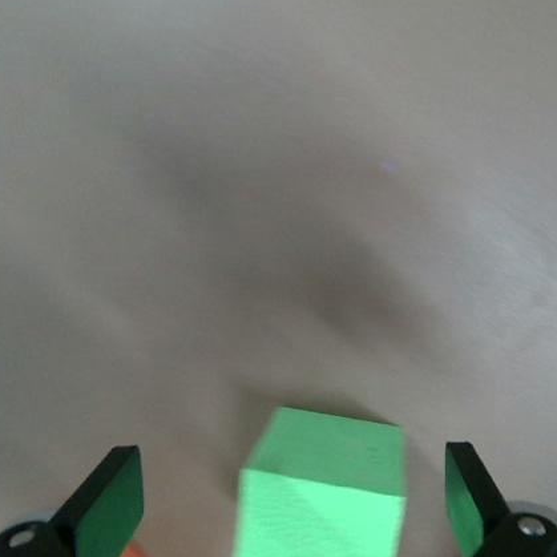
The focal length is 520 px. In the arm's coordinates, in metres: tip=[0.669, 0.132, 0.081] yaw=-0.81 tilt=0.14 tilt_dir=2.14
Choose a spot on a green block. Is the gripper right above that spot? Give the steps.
Green block: at (322, 488)
Spot straight below the gripper: (327, 373)
Gap right in the image ≈ 0.004 m
Gap up in the image ≈ -0.029 m
Image right, in the arm's axes = (cos(yaw), sin(yaw)) = (cos(-0.81), sin(-0.81)) = (0.689, -0.724)
Image up, in the arm's axes = (-sin(yaw), cos(yaw)) = (0.724, 0.689)
Move = gap right × image right + gap up × image up = 0.004 × (0.689, -0.724) + (-0.029) × (0.724, 0.689) = (-0.018, -0.023) m
Target = tip + move = (0.669, 0.132) + (-0.018, -0.023) = (0.651, 0.109) m
Distance to move = √((-0.018)² + (-0.023)²) = 0.029 m
Lined up (within 0.02 m)? 0.029 ≥ 0.02, so no
